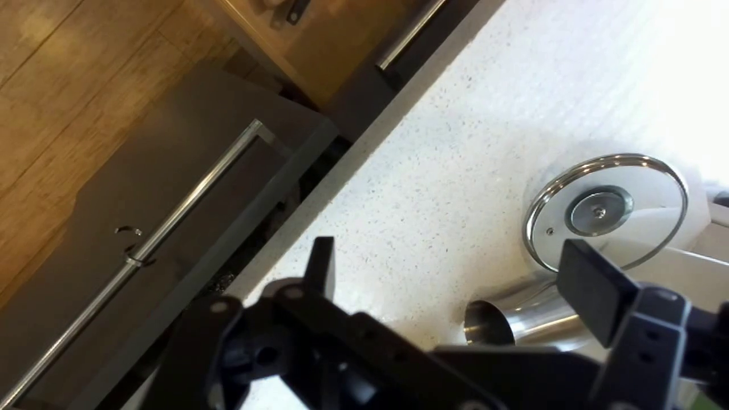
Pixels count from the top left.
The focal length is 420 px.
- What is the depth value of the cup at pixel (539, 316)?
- 44.7 centimeters.
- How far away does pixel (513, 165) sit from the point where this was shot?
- 43.8 centimeters.
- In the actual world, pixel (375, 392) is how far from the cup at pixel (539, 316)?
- 41.9 centimeters.
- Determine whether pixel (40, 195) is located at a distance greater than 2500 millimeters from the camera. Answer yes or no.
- No.
